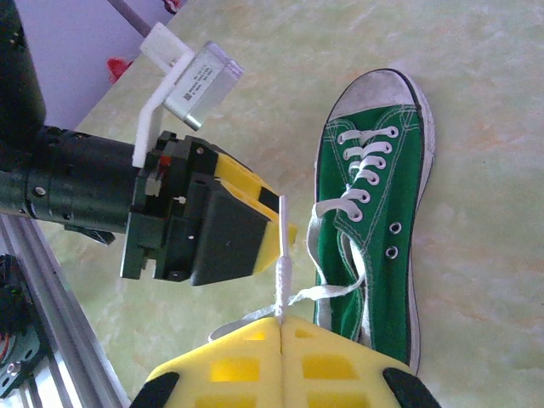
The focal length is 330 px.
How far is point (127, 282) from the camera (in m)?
0.351
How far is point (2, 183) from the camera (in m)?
0.169
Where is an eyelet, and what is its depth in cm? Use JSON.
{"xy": [392, 252], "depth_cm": 21.2}
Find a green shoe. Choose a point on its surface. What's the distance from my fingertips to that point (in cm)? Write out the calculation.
Where the fingertips would meet: at (280, 334), depth ≈ 9.3 cm
Green shoe: at (376, 149), depth ≈ 23.4 cm
Forward = object depth - fingertip depth = 23.4 - 9.3 = 14.1 cm
Right of the fingertips ≈ 7.1 cm
Down from the fingertips ≈ -7.6 cm
Straight-line distance = √(forward² + right² + down²) = √(14.1² + 7.1² + (-7.6)²) = 17.5 cm
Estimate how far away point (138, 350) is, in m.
0.305
